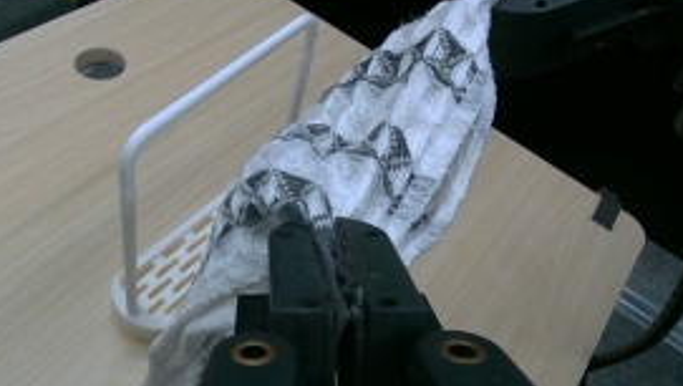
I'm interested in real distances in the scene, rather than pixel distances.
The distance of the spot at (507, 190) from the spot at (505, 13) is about 428 millimetres.
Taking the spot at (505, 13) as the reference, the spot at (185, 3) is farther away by 470 millimetres.
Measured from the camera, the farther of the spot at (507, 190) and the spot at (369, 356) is the spot at (507, 190).
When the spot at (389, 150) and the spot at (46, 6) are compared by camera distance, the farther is the spot at (46, 6).
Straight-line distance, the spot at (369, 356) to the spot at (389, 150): 66 millimetres.
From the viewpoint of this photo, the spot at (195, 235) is 421 millimetres away.
